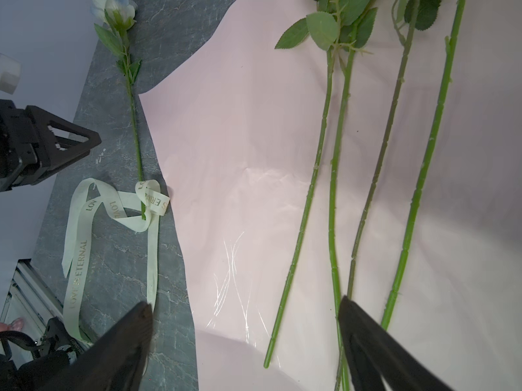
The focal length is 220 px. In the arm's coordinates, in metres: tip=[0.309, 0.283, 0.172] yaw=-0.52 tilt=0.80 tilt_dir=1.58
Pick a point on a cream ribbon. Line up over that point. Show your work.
Cream ribbon: pixel (116, 200)
Going straight down, the gripper lands at: (311, 268)
Error right in the image ≈ -0.333 m
Error up in the image ≈ 0.092 m
Image right, in the arm's axes = (cos(yaw), sin(yaw)) = (cos(-0.52), sin(-0.52)) = (0.868, -0.497)
Image up, in the arm's axes = (-sin(yaw), cos(yaw)) = (0.497, 0.868)
Move = error right × image right + error up × image up = -0.333 × (0.868, -0.497) + 0.092 × (0.497, 0.868) = (-0.243, 0.245) m
Target = tip + move = (0.309, 0.283) + (-0.243, 0.245) = (0.066, 0.528) m
Length of the move = √((-0.243)² + 0.245²) = 0.345 m
Lined up to begin with (within 0.02 m)? 0.345 ≥ 0.02, so no
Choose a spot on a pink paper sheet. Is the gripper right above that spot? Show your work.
Pink paper sheet: pixel (234, 110)
Going straight down, the gripper lands at: (311, 268)
Error right in the image ≈ -0.091 m
Error up in the image ≈ 0.192 m
Image right, in the arm's axes = (cos(yaw), sin(yaw)) = (cos(-0.52), sin(-0.52)) = (0.868, -0.497)
Image up, in the arm's axes = (-sin(yaw), cos(yaw)) = (0.497, 0.868)
Move = error right × image right + error up × image up = -0.091 × (0.868, -0.497) + 0.192 × (0.497, 0.868) = (0.016, 0.212) m
Target = tip + move = (0.309, 0.283) + (0.016, 0.212) = (0.325, 0.495) m
Length of the move = √(0.016² + 0.212²) = 0.213 m
Lined up (within 0.02 m)? 0.213 ≥ 0.02, so no
